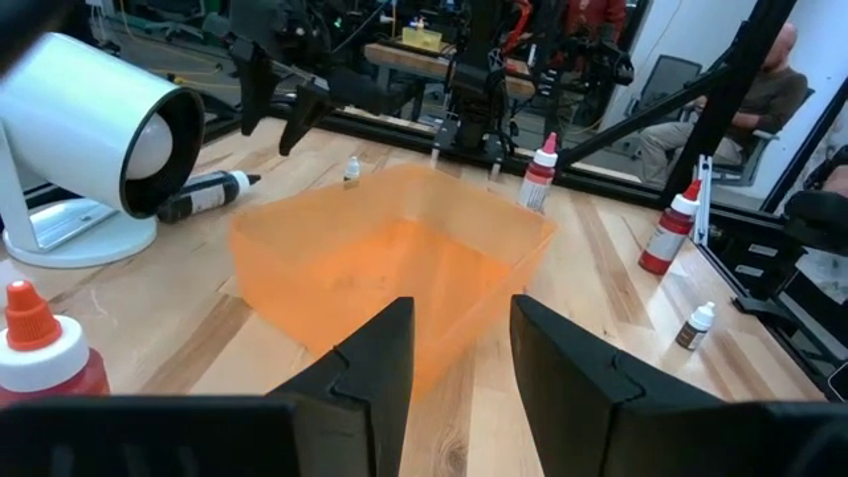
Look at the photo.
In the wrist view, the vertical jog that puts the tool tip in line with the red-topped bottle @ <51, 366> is 40 mm down.
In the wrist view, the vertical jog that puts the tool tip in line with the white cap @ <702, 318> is 146 mm down.
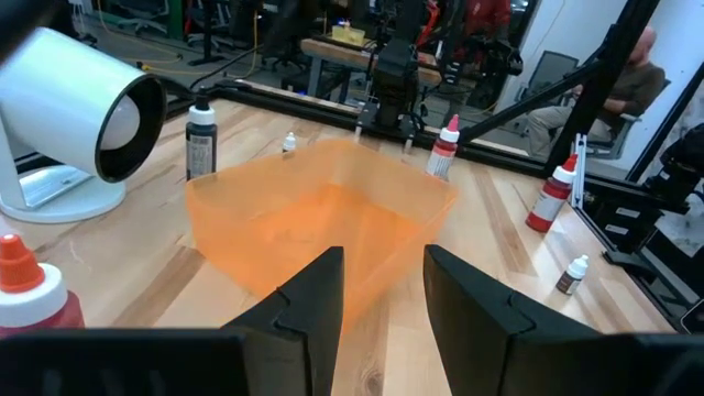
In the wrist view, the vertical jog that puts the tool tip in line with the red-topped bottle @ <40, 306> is 41 mm down.
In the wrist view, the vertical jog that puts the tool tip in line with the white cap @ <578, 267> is 151 mm down.
